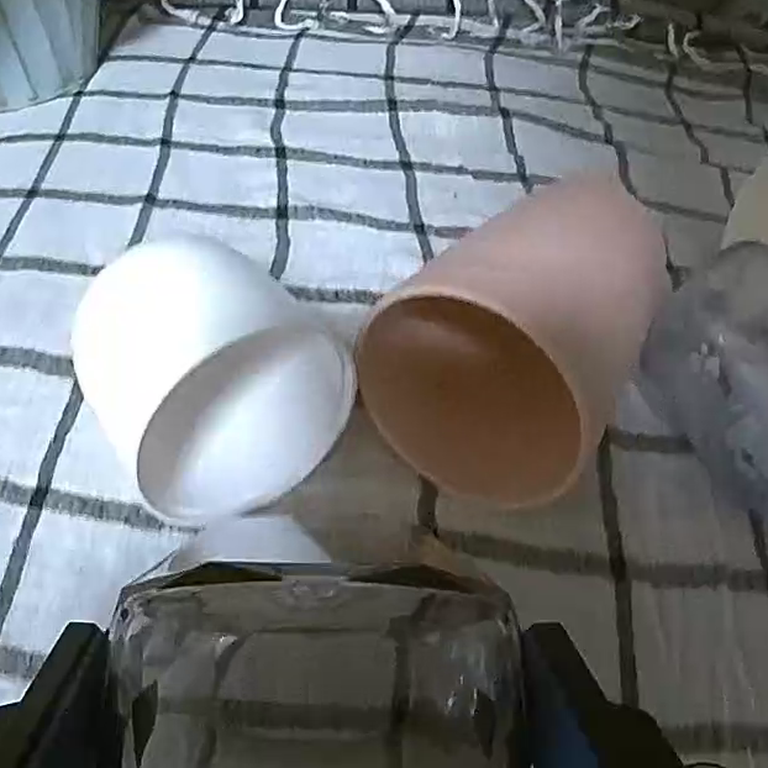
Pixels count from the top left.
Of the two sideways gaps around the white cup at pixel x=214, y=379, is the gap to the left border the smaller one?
yes
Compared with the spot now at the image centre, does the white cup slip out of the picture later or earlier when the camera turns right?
earlier
